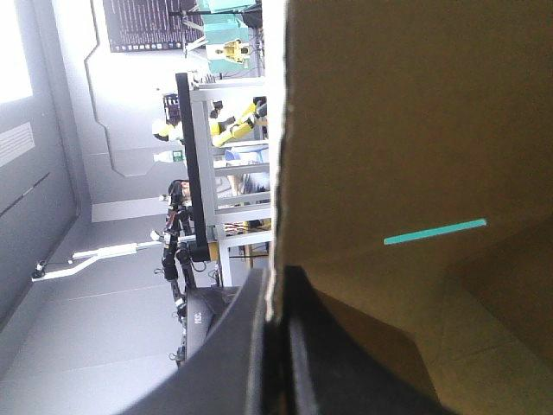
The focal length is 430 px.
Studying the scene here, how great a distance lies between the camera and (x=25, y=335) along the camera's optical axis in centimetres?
365.2

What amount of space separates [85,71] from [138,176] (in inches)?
52.69

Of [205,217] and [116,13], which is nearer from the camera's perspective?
[205,217]

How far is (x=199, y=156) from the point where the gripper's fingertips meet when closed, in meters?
1.759

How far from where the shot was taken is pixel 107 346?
345.2 centimetres

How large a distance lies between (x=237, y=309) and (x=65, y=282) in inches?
186.33

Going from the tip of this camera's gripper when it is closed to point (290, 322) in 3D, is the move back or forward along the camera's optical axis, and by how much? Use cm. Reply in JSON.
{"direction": "back", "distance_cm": 3.2}

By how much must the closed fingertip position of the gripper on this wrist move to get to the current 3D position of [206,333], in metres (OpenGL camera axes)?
(-0.261, -0.545, -1.563)

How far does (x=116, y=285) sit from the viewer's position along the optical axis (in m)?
4.154

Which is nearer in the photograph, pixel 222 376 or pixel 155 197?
pixel 222 376

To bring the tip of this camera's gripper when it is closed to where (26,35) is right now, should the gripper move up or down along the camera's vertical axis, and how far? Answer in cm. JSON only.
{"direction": "up", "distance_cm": 156.1}

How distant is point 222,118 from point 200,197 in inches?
64.74

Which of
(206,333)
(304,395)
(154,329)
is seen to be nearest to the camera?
(304,395)

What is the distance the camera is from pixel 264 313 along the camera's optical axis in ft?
0.300

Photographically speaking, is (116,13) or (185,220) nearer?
(185,220)

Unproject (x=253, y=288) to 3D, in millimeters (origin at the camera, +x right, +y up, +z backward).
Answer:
(-5, -24, -102)

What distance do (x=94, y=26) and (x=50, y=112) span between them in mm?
1067

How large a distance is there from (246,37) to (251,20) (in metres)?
0.120

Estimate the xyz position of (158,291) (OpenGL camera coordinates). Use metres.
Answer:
(-1.077, -0.994, -4.037)

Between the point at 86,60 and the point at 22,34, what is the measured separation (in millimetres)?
651

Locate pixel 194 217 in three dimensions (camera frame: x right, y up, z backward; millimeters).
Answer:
(-349, -139, -1906)

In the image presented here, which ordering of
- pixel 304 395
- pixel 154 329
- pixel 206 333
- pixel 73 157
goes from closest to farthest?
pixel 304 395 → pixel 206 333 → pixel 154 329 → pixel 73 157

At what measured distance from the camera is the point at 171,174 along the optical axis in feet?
17.539

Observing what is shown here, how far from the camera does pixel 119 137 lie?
510.4 cm

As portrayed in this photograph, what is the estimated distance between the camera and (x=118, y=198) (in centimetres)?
535.2

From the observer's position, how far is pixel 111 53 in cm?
481.9

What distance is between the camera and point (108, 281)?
13.886ft
